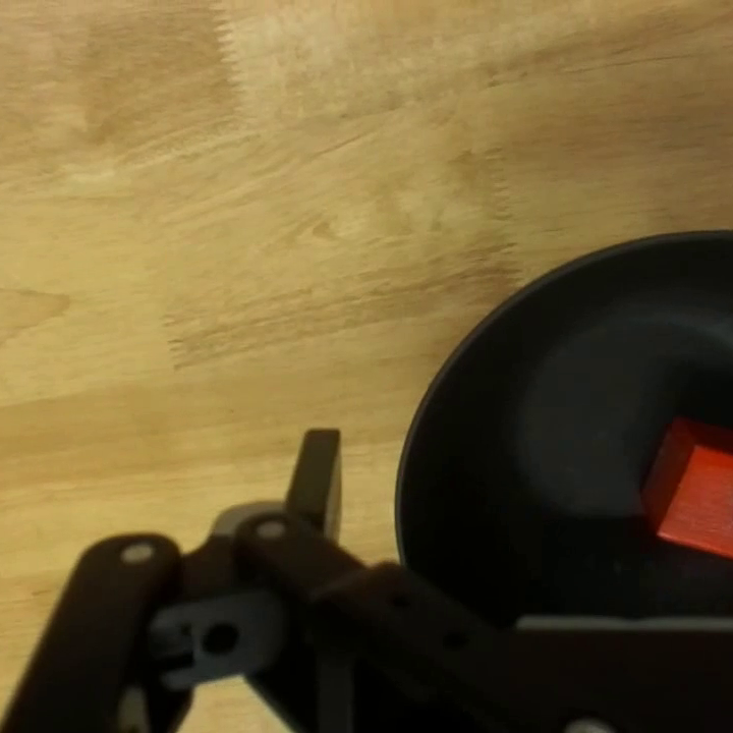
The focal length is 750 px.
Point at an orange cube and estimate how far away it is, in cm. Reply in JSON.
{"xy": [711, 493], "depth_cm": 24.6}
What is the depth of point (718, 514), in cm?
24.8
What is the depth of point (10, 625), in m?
0.342
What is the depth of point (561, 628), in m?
0.099
